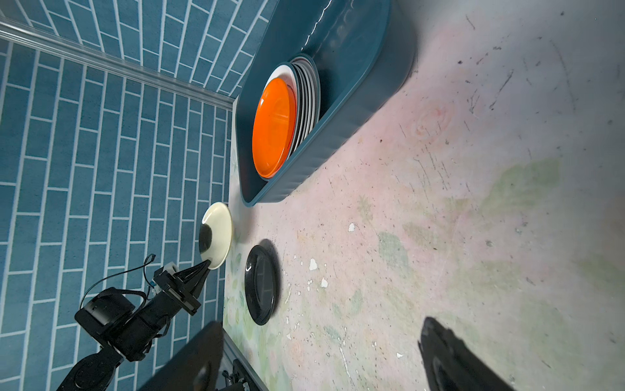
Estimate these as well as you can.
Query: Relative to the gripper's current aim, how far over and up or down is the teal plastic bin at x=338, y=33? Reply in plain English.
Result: In the plane at right angles to the fingers, the tool must move to align with the teal plastic bin at x=338, y=33 by 3.6 centimetres to the right and 15.4 centimetres up.
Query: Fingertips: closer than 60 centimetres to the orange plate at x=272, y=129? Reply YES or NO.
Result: YES
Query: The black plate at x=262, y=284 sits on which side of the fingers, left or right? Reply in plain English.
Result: The black plate at x=262, y=284 lies to the gripper's left.
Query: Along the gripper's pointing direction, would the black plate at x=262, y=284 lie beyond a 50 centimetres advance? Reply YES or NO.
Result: NO
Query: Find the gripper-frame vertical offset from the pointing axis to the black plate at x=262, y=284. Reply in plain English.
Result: The gripper's vertical error to the black plate at x=262, y=284, expressed in its own frame, is 26.5 centimetres down.
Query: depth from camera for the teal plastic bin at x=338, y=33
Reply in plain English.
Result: The camera's distance to the teal plastic bin at x=338, y=33 comes out to 33.4 centimetres.
